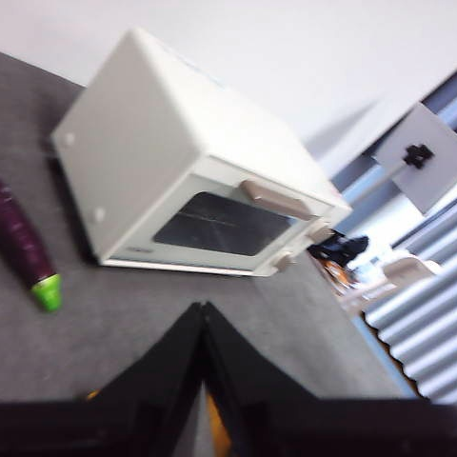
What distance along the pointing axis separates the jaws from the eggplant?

26.8 cm

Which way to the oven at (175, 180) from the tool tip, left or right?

Left

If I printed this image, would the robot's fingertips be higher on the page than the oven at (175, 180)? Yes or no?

No

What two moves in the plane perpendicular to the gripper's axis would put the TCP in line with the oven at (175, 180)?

Left 2.5 cm / down 2.8 cm

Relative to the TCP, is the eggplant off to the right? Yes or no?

No

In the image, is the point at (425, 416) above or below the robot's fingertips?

Below

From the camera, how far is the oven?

40.4 cm

